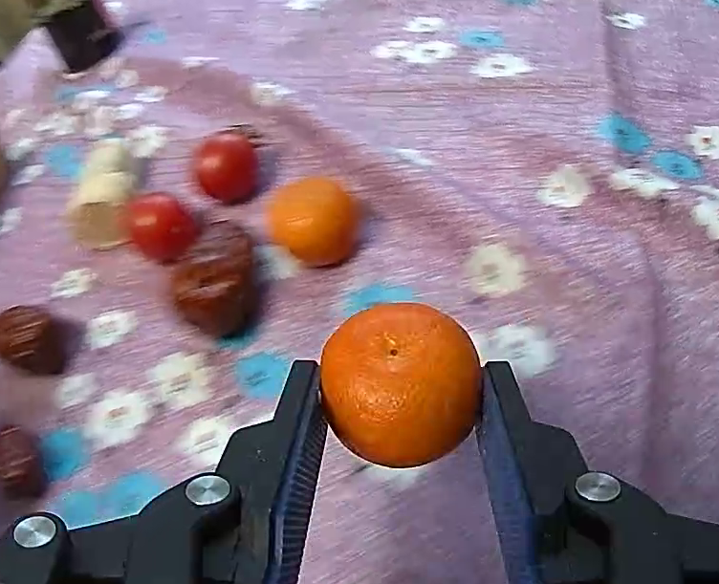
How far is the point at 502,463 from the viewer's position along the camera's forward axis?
3.67 inches

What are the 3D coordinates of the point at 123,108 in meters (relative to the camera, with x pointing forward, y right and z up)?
(0.331, -0.147, 0.110)

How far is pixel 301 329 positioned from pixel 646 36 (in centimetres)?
22.6

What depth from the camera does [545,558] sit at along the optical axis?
7.1 cm

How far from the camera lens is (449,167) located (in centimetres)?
23.0

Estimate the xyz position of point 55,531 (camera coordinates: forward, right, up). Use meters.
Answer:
(0.068, -0.041, -0.033)

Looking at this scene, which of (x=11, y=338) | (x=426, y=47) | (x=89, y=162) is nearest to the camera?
(x=11, y=338)

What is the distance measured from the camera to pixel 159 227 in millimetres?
229

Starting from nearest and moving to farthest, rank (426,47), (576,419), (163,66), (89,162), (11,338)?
1. (576,419)
2. (11,338)
3. (89,162)
4. (426,47)
5. (163,66)

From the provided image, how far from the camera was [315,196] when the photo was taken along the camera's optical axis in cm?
20.7

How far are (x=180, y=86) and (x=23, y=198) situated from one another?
0.12 metres

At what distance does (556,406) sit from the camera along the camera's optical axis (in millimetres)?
163

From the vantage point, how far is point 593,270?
0.598 feet

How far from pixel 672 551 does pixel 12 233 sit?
33.6cm

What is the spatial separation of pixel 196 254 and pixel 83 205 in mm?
79

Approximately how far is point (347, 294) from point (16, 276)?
7.21 inches

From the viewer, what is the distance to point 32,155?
0.34 meters

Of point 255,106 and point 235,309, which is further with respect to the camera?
point 255,106

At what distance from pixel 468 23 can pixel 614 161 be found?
0.15 m

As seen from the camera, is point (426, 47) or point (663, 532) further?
point (426, 47)

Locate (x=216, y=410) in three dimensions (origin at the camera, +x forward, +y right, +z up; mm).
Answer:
(193, -48, -41)

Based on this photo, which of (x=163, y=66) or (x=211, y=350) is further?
(x=163, y=66)

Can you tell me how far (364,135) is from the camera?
24.6 centimetres
